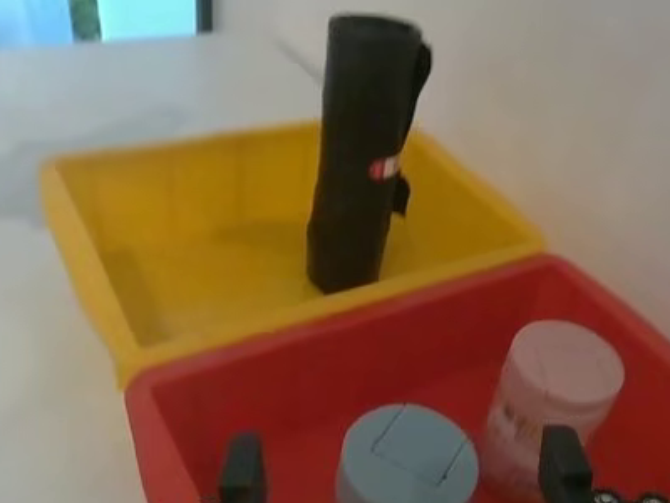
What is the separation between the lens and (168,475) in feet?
0.755

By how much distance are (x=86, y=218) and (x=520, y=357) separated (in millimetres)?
273

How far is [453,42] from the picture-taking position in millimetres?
506

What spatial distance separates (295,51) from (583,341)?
53.1 centimetres

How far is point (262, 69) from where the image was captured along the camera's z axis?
686 millimetres

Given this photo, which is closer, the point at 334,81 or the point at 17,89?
the point at 334,81

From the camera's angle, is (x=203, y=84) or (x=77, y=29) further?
(x=77, y=29)

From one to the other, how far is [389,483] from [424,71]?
0.721 feet

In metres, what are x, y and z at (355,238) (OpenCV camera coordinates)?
(0.013, -0.007, 0.390)

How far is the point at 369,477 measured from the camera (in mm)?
219

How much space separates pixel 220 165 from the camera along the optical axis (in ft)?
1.429

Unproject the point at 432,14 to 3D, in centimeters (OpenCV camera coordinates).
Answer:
(7.6, -18.2, 52.2)

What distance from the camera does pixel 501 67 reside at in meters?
0.466

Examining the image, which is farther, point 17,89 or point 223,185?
point 17,89

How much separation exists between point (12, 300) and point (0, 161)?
6.40 inches

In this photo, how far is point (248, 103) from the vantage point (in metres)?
0.624

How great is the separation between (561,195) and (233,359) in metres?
0.267

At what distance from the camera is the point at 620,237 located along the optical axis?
0.403 meters

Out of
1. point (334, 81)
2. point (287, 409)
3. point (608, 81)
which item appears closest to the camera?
point (287, 409)

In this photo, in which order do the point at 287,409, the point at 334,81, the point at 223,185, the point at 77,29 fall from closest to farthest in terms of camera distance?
the point at 287,409 < the point at 334,81 < the point at 223,185 < the point at 77,29

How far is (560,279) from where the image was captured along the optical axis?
0.347 metres

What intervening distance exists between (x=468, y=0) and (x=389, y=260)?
198 millimetres

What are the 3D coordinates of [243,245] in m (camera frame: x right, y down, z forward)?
(-0.061, -0.003, 0.450)
